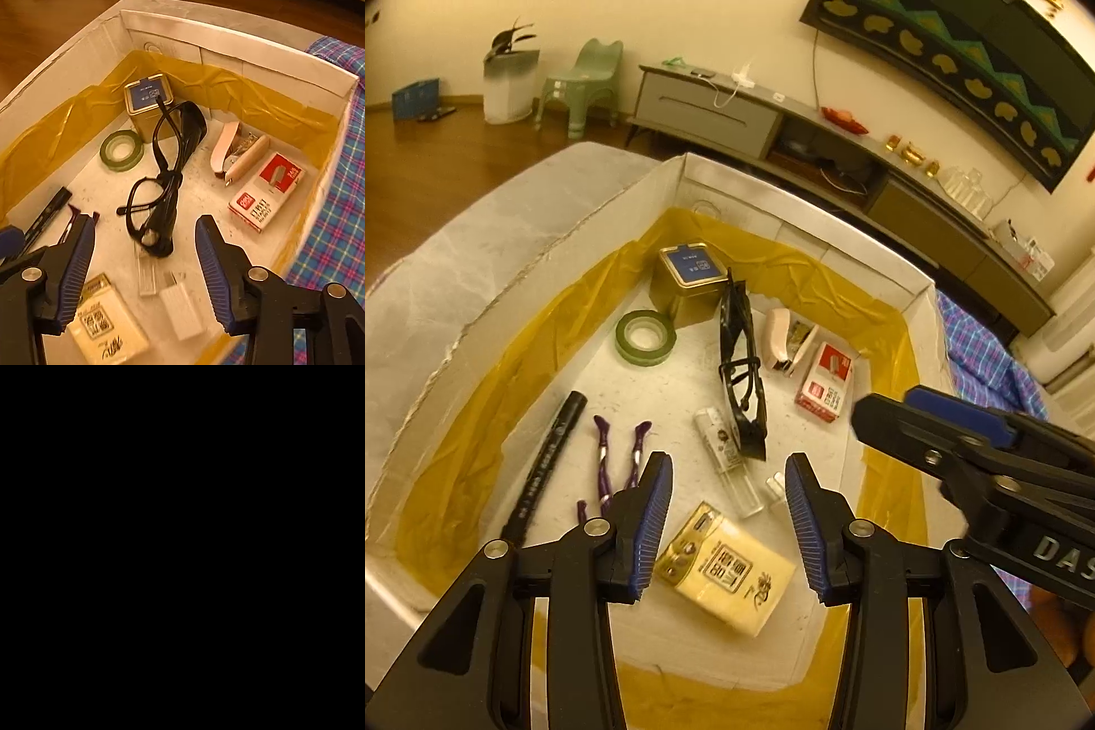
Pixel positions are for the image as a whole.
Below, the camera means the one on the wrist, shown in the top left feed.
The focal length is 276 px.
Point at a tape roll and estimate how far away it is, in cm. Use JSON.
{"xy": [122, 151], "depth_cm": 29.6}
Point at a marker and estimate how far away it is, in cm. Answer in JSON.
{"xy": [50, 210], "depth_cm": 27.2}
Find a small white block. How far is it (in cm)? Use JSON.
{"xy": [182, 308], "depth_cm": 17.0}
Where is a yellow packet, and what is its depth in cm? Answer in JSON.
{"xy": [108, 335], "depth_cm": 17.4}
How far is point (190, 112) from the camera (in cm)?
26.6
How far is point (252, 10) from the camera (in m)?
1.152
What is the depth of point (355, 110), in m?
0.242
